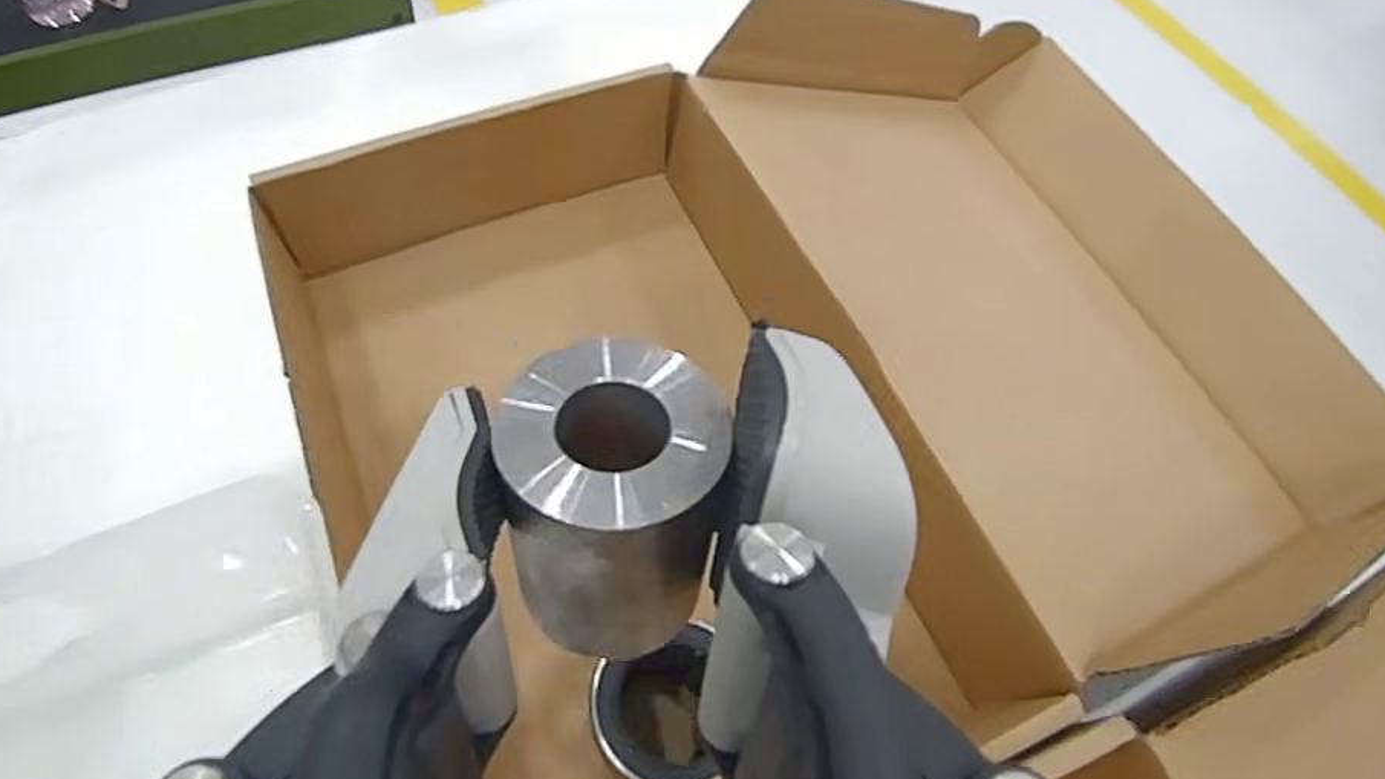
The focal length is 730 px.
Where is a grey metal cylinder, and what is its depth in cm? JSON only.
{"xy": [612, 436], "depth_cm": 13.2}
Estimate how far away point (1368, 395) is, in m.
0.313
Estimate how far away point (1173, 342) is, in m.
0.360
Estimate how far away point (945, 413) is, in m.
0.274
